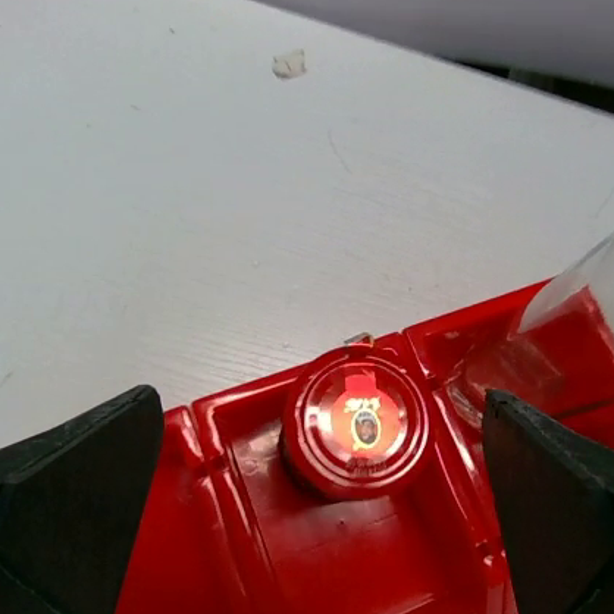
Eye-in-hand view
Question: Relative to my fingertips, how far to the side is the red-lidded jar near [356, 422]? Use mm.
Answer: Probably 12 mm to the right.

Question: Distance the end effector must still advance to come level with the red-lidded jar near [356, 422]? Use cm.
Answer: Approx. 4.4 cm.

